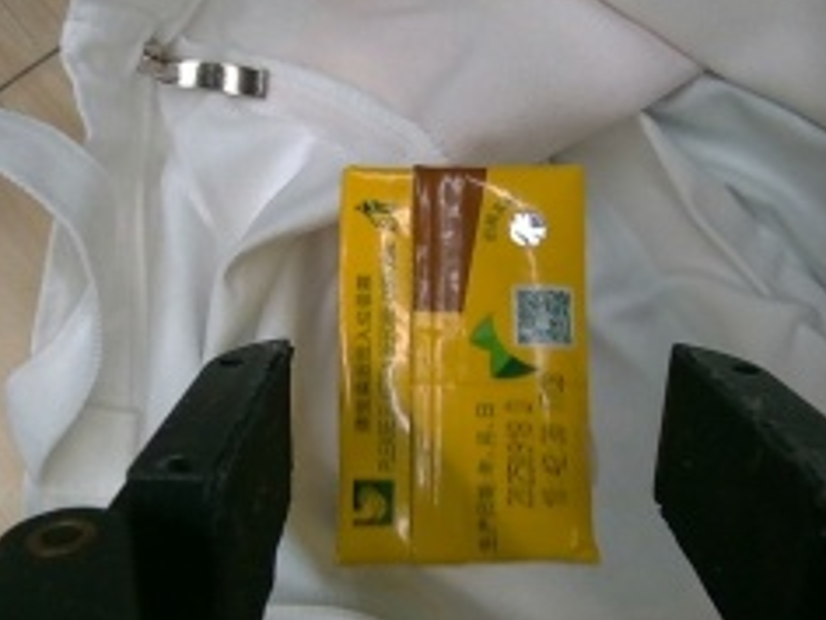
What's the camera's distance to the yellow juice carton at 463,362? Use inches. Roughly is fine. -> About 5 inches
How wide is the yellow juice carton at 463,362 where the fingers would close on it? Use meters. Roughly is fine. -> About 0.04 meters
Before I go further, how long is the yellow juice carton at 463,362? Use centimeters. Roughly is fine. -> About 6 centimeters
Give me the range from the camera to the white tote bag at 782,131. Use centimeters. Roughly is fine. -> About 20 centimeters
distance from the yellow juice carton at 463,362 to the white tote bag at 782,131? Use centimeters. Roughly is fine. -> About 14 centimeters
